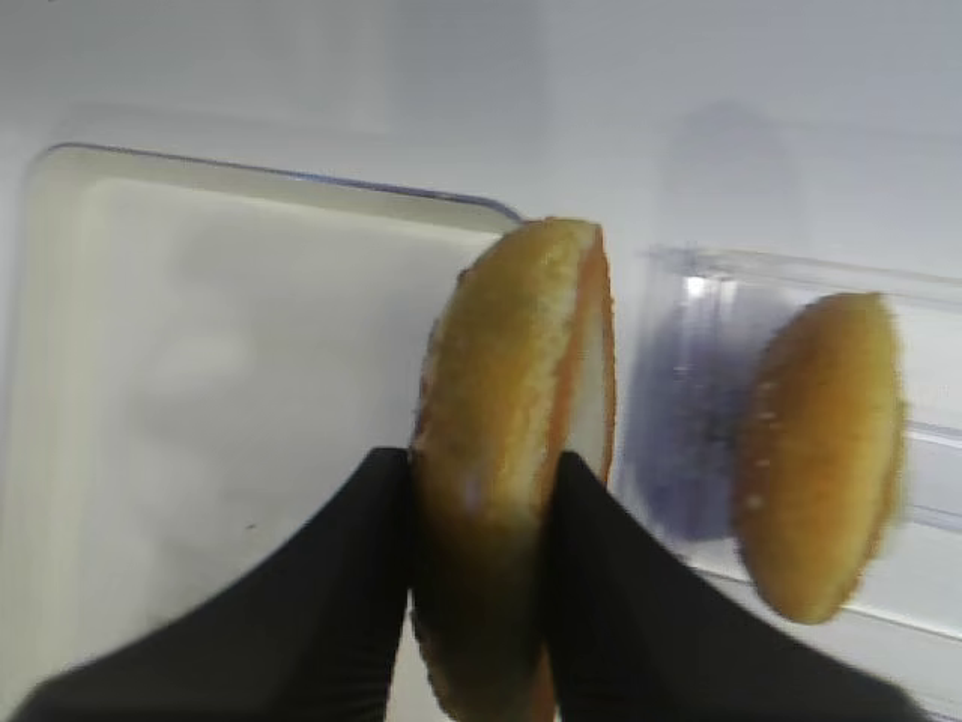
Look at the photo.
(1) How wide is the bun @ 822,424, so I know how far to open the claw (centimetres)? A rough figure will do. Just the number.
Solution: 4
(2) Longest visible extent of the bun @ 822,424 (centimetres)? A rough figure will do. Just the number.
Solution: 9
